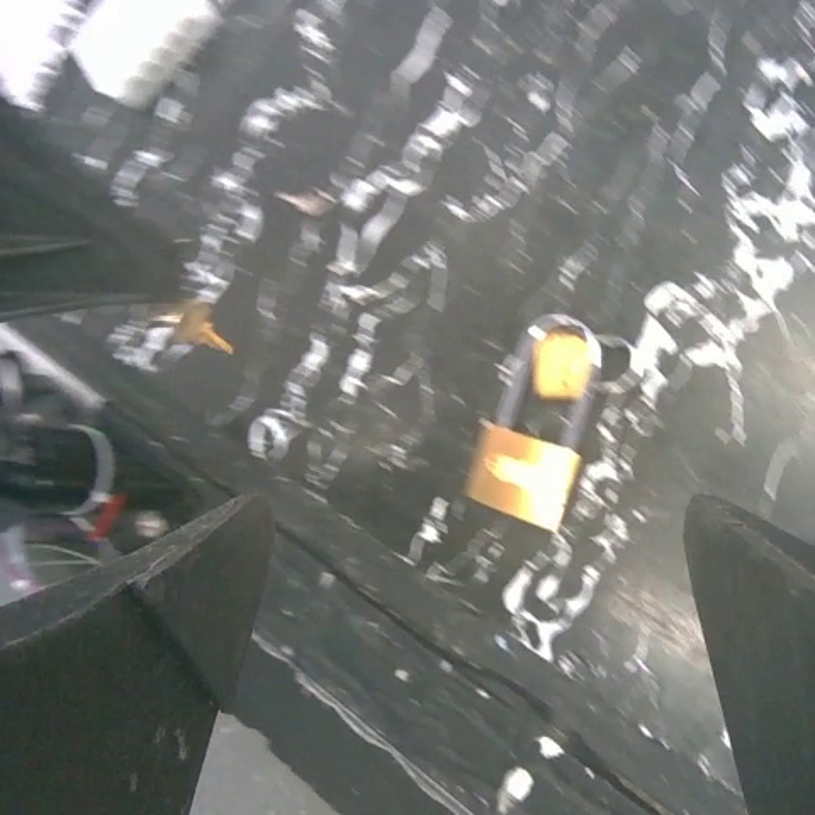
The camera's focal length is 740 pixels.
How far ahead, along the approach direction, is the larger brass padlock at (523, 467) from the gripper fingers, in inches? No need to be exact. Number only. 6
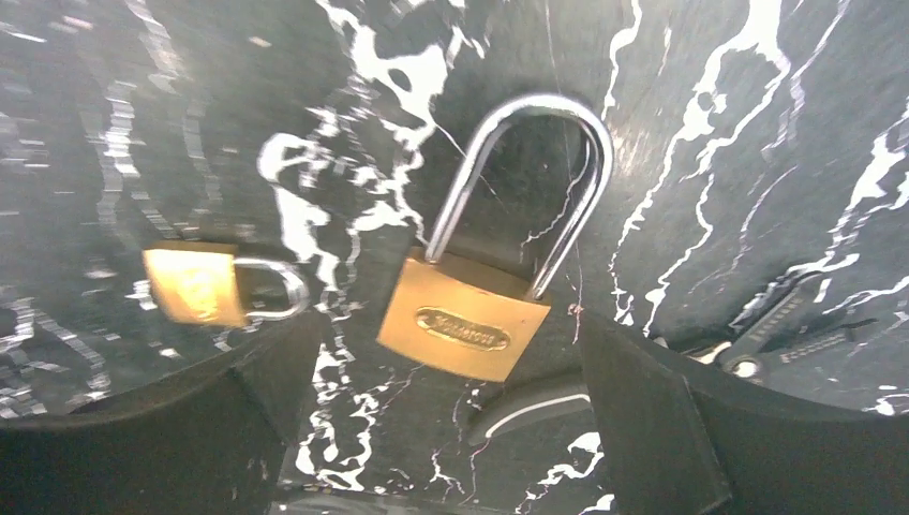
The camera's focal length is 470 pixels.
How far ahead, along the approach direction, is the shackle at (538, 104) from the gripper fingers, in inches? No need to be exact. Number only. 2
